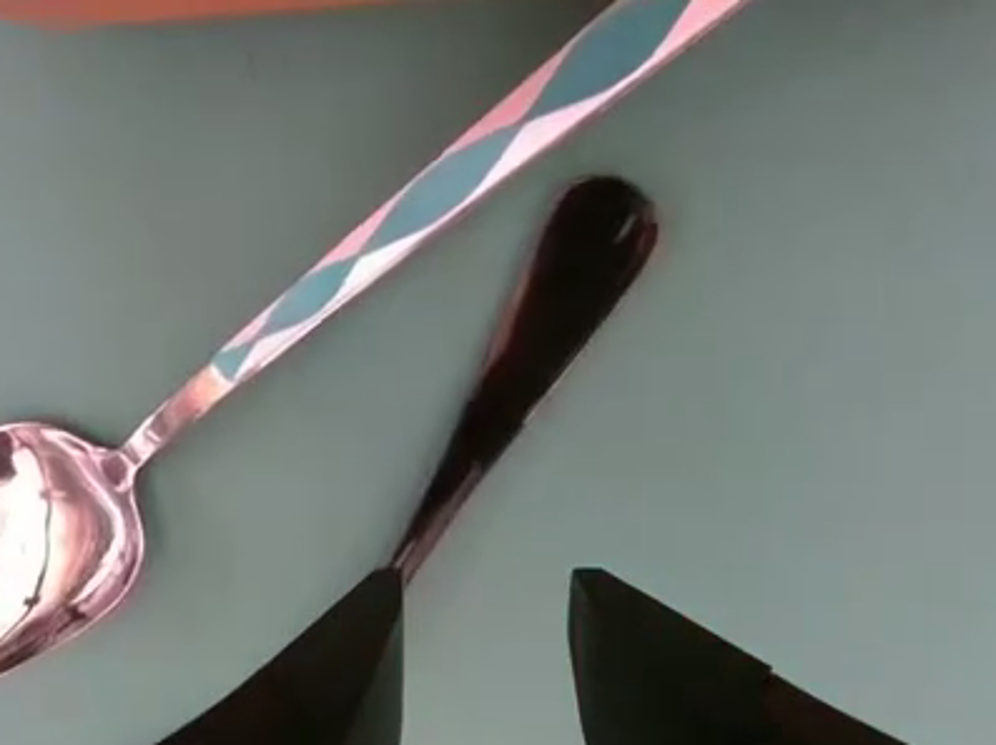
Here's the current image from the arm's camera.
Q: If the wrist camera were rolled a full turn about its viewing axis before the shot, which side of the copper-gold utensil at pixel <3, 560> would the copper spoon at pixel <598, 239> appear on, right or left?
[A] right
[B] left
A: A
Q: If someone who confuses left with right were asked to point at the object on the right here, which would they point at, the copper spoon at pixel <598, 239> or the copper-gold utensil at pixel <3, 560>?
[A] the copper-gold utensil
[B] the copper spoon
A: A
